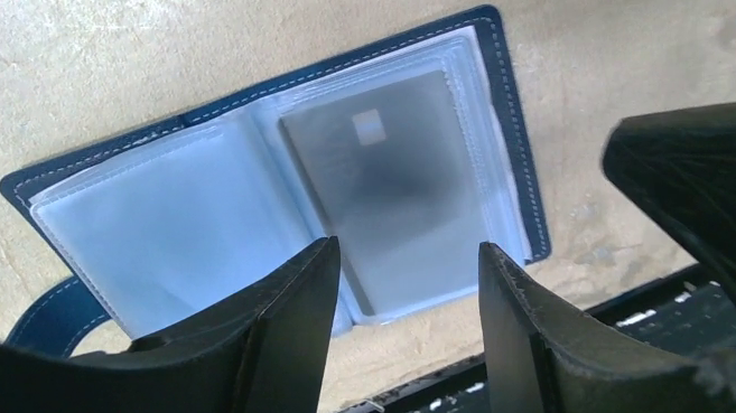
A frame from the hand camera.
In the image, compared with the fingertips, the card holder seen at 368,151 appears higher.
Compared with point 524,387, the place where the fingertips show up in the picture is higher.
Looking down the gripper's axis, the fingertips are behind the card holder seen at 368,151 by 2.7 centimetres.
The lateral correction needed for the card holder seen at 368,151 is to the left.
